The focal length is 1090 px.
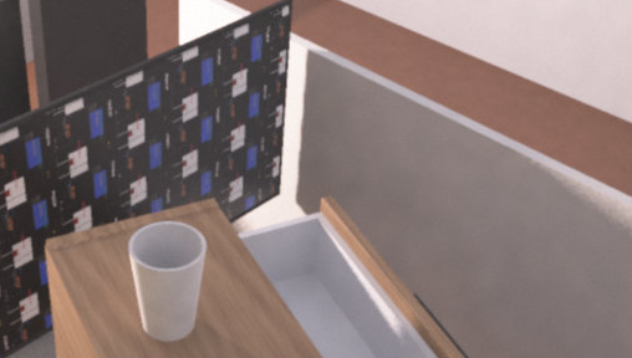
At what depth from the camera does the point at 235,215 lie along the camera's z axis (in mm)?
1844

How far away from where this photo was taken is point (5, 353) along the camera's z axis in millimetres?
1559

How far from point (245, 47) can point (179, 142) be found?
17.5 centimetres

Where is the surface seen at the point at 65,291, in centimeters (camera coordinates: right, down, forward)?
(-23.4, 10.5, 101.5)

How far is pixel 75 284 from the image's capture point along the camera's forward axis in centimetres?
101.6

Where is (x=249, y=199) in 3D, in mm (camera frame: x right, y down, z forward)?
(-113, 35, 1853)

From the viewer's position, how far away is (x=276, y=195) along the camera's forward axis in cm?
191.3

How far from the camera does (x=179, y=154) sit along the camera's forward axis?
5.429ft

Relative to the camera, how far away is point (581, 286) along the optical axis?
1.584m

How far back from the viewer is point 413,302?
1.053 m

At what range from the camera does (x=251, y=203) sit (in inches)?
73.37
